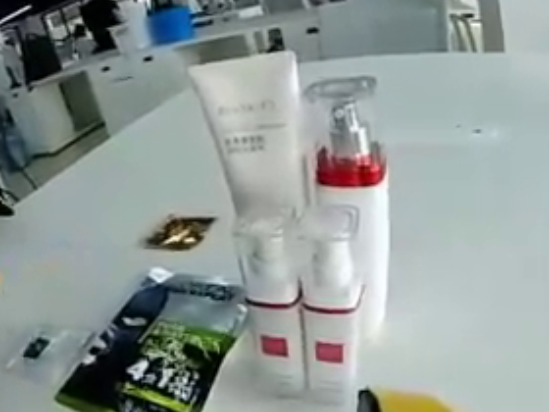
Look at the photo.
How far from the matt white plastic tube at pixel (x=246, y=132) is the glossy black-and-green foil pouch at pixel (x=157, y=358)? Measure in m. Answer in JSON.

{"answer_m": 0.168}

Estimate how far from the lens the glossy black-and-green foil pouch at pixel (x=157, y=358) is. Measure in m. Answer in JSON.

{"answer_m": 0.270}

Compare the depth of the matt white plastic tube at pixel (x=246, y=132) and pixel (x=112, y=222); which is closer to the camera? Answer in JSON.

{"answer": "matt white plastic tube at pixel (x=246, y=132)"}

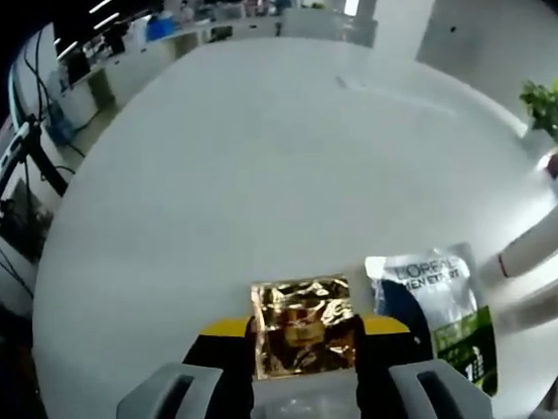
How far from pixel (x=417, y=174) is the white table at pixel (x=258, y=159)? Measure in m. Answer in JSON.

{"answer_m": 0.169}

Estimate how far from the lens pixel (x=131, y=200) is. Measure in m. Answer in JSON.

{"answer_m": 0.178}

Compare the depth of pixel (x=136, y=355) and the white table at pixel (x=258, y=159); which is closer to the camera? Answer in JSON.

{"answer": "pixel (x=136, y=355)"}

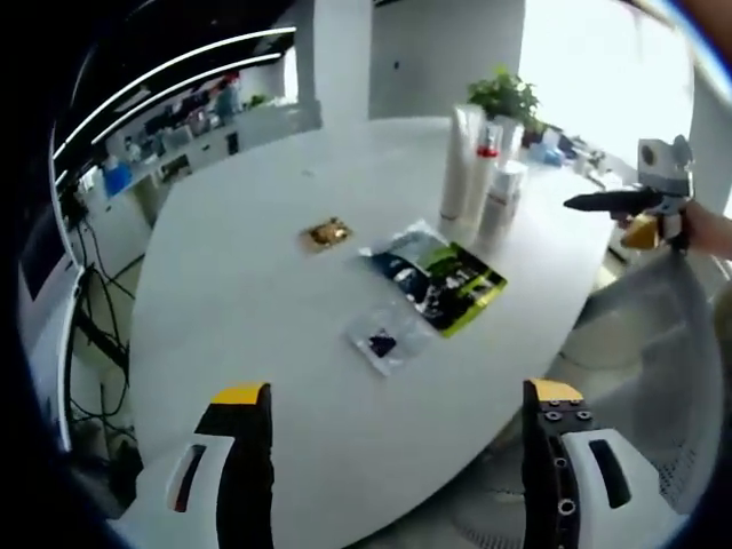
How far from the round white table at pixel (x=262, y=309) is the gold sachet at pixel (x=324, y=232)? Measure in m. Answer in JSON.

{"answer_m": 0.150}

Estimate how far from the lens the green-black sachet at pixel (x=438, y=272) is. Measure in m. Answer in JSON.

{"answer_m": 0.283}

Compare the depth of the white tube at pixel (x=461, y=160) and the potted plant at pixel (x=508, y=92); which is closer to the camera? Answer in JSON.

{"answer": "white tube"}

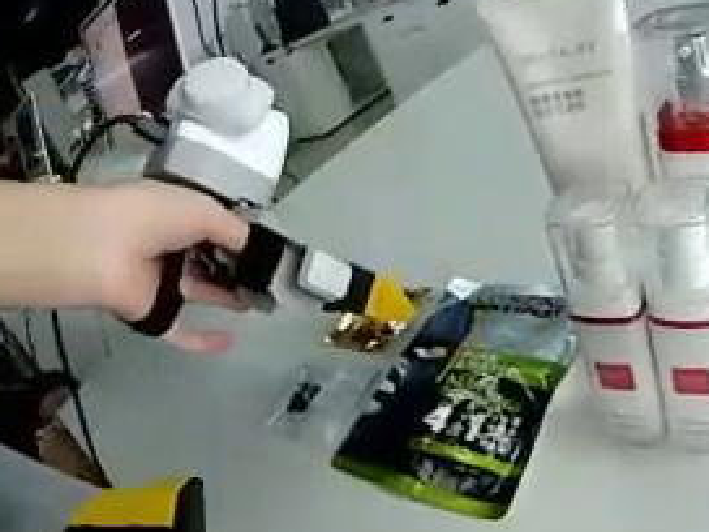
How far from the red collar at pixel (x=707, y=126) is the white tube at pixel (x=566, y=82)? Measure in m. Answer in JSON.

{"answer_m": 0.057}

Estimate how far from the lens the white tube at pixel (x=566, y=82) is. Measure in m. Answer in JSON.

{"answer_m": 0.190}

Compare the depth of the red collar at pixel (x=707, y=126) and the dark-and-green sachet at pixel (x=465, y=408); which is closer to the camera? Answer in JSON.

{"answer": "red collar"}

